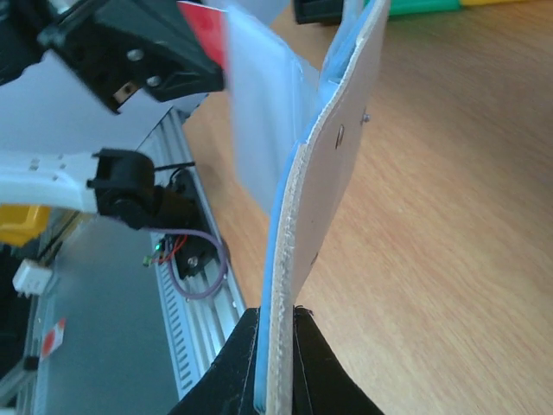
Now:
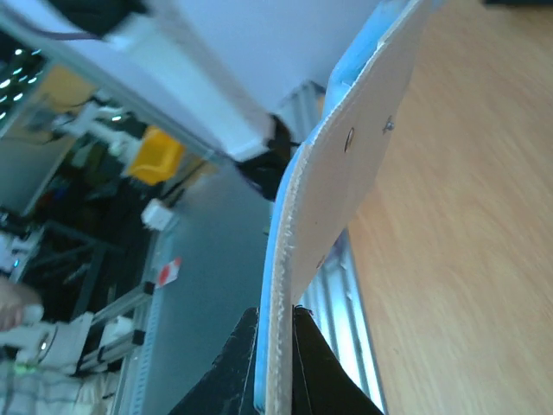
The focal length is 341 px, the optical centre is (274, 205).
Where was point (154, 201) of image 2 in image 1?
[24, 262]
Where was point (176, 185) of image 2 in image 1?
[53, 240]
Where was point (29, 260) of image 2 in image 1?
out of view
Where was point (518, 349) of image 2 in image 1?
[372, 307]
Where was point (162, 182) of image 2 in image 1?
[35, 241]
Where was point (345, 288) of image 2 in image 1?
[229, 298]
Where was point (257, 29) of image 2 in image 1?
hidden
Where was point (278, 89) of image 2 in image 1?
[142, 120]
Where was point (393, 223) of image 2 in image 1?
[261, 224]
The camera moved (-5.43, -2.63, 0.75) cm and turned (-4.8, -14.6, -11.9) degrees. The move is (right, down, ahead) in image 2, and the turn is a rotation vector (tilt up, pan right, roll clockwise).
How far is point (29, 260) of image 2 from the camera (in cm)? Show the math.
Match in image 1: out of view, so can't triangulate
Depth ≈ 323.8 cm
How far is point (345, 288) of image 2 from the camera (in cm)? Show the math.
Match in image 1: (229, 298)
Lens distortion: small
Without the rotation = (229, 298) rotated by (4.8, 14.6, 11.9) degrees = (301, 265)
Disparity in x = 301 - 345 = -44 px
Pixels from centre = 301 - 274 = 27 px
Depth = (focal length × move right - pixels from centre × move ahead) / disparity = (341 × (-5.43) - 27 × 0.75) / (-44) = (-1851.63 - 20.25) / (-44) = -1871.88 / (-44) = 42.5 cm
